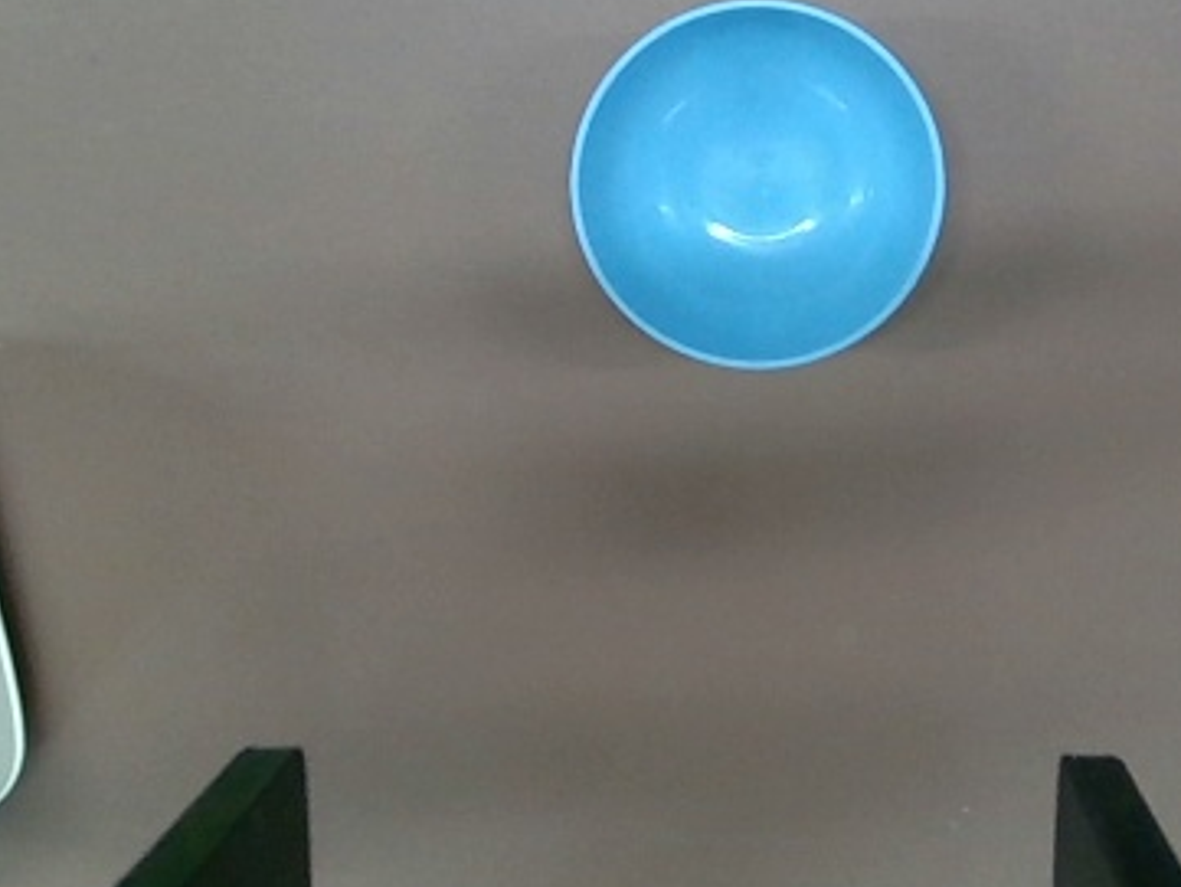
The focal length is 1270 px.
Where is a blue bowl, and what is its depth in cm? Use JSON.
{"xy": [754, 165], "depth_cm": 49.3}
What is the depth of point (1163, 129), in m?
0.504
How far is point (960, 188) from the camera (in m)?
0.510
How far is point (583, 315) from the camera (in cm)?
52.2
